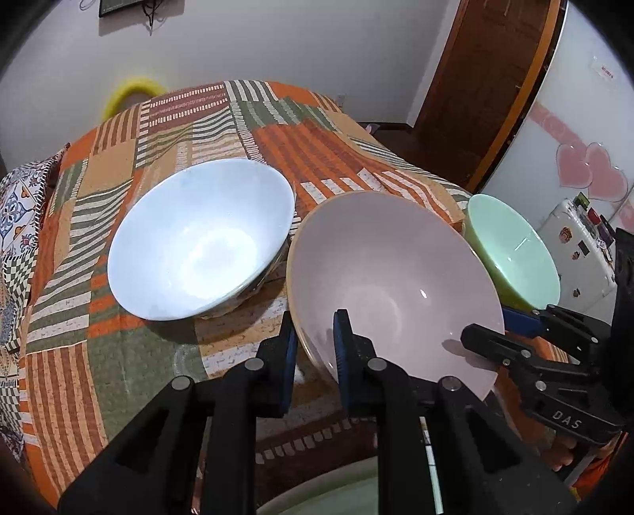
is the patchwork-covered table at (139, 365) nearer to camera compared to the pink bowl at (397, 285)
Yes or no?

yes

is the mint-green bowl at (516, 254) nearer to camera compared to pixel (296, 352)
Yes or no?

no

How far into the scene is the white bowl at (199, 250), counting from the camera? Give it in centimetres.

18.7

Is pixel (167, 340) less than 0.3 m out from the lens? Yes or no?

yes

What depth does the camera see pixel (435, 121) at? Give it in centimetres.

168.3

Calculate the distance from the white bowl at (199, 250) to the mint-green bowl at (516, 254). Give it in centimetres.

33.9

